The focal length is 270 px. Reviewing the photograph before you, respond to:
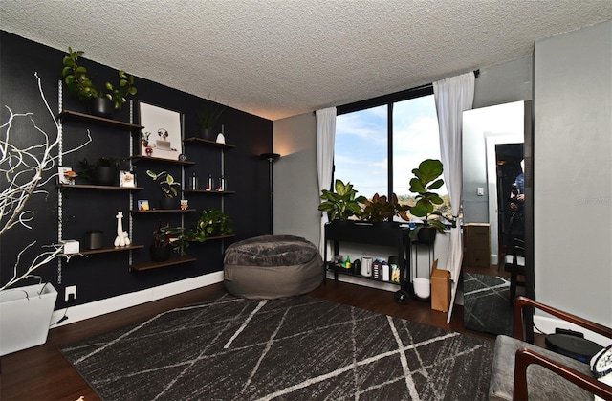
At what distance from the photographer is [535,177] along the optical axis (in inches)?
94.4

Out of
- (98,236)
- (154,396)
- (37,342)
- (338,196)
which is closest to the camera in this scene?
(154,396)

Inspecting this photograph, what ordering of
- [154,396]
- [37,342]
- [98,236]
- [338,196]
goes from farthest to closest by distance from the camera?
[338,196]
[98,236]
[37,342]
[154,396]

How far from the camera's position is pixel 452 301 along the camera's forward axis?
2.58 metres

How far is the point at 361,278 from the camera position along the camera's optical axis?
3.60 m

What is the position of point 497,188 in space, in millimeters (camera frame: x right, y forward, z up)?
(1662, 2369, 108)

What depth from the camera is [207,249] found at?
3.76 metres

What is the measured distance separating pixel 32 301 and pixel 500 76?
4.59 metres

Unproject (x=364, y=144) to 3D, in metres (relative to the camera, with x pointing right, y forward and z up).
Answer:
(0.83, 3.88, 0.79)

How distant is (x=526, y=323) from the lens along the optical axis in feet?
7.55

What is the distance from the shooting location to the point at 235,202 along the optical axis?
13.6 ft

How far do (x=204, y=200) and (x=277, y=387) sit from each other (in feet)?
8.58

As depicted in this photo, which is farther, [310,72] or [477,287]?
[310,72]

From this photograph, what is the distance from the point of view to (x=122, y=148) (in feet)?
9.72

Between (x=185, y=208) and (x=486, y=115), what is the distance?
10.9 ft

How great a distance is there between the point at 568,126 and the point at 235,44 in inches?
114

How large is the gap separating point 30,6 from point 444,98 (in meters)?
3.72

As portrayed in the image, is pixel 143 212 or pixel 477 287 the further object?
pixel 143 212

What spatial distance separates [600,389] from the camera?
3.04 feet

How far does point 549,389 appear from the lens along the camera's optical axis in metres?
1.15

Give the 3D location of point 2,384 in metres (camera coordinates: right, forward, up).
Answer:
(-1.90, 1.71, -1.15)

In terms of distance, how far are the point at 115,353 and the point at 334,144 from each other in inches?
132

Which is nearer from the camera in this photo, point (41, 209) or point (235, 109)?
point (41, 209)
